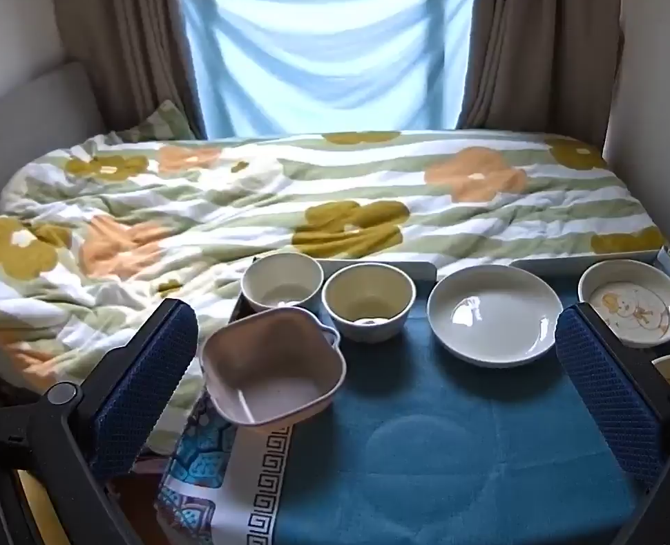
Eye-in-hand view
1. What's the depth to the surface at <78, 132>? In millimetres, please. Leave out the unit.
1387
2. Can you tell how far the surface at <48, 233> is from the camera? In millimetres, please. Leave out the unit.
942
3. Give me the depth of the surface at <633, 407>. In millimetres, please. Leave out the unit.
71
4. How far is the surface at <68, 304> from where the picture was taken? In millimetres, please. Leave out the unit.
834
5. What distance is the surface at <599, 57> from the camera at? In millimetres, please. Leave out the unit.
1119
